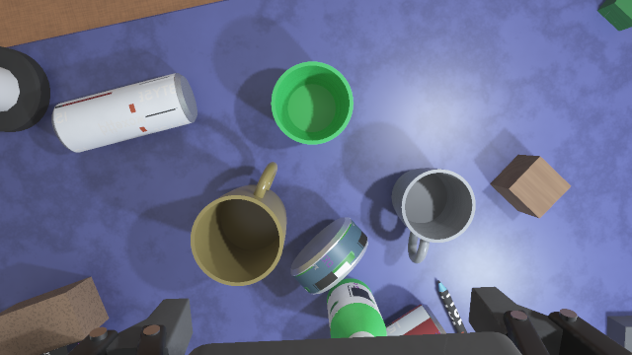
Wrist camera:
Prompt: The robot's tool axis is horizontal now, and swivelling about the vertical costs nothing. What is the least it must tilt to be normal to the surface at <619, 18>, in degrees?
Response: roughly 0°

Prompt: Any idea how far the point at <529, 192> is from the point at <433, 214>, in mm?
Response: roughly 102 mm

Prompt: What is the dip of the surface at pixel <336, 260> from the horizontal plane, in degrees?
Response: roughly 10°

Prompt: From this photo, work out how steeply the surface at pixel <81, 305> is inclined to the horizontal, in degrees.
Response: roughly 90°

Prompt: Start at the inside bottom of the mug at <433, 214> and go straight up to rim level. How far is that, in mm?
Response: roughly 64 mm

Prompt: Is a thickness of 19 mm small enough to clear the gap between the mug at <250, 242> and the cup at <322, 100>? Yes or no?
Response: yes

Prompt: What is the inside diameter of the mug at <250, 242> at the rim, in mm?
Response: roughly 75 mm

